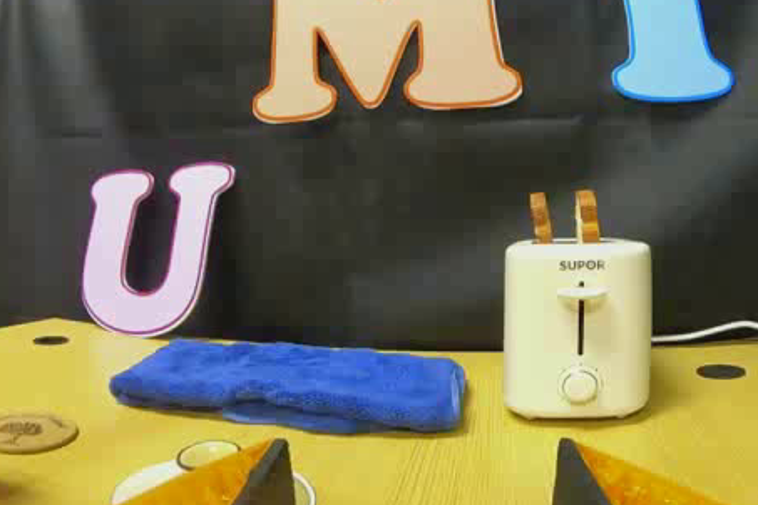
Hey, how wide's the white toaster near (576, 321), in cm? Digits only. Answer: 12.3
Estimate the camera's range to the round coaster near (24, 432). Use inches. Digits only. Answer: 12.1
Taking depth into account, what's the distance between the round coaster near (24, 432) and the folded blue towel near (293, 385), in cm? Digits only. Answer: 24.8
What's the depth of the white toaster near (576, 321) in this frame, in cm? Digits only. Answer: 41.8
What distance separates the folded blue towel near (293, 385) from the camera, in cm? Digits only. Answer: 43.0
